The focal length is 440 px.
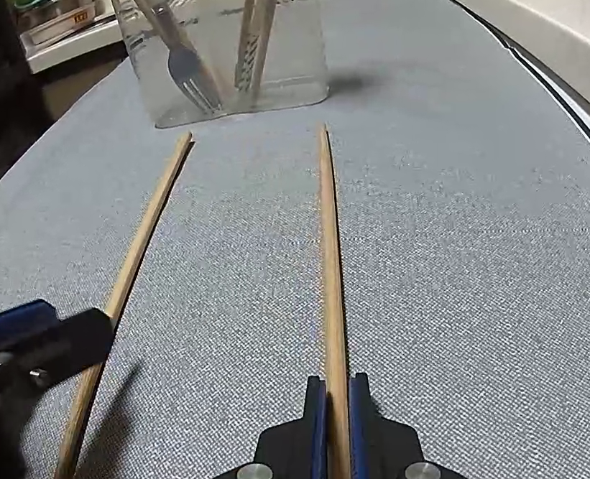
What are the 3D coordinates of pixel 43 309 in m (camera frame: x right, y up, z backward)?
(-0.097, -0.024, -0.148)

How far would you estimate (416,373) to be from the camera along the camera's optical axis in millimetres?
129

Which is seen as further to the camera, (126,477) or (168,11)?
(168,11)

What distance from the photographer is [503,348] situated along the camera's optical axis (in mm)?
128

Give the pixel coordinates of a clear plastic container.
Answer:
(292, 51)

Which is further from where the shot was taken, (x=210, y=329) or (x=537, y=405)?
(x=210, y=329)

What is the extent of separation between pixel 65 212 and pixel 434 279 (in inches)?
9.11

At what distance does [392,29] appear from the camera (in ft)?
1.44

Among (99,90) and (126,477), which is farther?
(99,90)

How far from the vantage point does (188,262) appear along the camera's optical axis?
19.4 cm

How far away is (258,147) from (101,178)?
116 mm

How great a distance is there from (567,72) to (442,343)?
22.9cm

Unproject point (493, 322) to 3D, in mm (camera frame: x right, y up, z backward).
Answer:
(67, -27, -137)

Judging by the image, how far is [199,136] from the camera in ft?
0.99

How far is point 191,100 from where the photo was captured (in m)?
0.32

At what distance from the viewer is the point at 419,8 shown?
505 mm

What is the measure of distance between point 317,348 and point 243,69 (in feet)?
0.76

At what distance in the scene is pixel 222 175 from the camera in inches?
9.83
